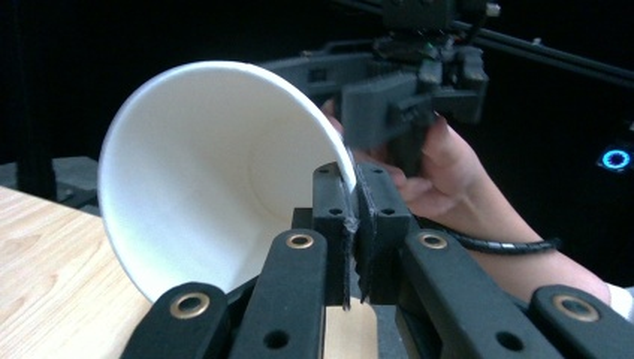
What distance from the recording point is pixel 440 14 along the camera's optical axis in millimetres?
188

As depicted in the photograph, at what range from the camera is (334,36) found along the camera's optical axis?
3.307ft

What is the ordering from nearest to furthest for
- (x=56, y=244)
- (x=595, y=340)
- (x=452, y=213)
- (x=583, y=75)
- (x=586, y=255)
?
(x=595, y=340) → (x=452, y=213) → (x=56, y=244) → (x=583, y=75) → (x=586, y=255)

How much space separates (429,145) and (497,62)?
0.880m

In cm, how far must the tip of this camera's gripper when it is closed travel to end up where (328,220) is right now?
4.0

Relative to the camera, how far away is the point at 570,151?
96.5 cm

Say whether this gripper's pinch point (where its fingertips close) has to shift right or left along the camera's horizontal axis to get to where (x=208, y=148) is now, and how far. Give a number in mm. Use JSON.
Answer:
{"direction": "left", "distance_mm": 59}

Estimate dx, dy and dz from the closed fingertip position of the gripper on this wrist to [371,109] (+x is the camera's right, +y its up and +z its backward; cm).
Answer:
(1.1, 3.4, -1.1)

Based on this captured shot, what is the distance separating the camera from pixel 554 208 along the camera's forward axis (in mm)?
1044

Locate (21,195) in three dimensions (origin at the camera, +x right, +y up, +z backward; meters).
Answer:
(-0.399, -0.021, -0.435)

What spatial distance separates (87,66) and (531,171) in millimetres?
1643

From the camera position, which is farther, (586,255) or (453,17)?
(586,255)

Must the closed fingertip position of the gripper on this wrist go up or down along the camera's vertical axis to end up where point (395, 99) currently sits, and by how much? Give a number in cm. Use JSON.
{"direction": "up", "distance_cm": 4.1}

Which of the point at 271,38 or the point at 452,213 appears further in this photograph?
the point at 271,38

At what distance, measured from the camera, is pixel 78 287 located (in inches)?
13.06

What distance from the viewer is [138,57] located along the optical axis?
3.941 feet

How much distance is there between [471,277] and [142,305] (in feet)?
1.194

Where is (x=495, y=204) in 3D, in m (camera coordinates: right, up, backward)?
(0.138, -0.019, -0.250)

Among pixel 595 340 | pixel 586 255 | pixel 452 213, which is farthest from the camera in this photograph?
pixel 586 255

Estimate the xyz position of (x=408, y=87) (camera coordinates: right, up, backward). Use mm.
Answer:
(41, 41, -143)

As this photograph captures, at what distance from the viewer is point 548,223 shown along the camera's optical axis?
3.497ft

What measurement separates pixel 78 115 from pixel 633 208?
6.698 feet

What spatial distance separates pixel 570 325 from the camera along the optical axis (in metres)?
0.047

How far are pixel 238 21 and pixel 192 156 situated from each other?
1062 mm

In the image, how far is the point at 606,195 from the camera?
0.992 meters

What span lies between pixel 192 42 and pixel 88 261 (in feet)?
3.179
